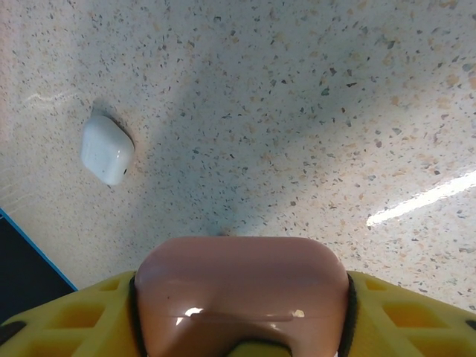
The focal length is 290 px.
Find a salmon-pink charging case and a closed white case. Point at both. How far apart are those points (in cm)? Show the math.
Salmon-pink charging case: at (242, 275), depth: about 6.8 cm
Closed white case: at (106, 149), depth: about 21.9 cm
Difference in the image plane: about 11.1 cm
Depth difference = 21.9 - 6.8 = 15.1 cm
Total distance = sqrt(difference in the image plane^2 + depth difference^2) = sqrt(11.1^2 + 15.1^2) = 18.7 cm
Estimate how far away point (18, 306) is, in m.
0.568
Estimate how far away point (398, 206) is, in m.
0.145
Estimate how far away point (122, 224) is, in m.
0.316
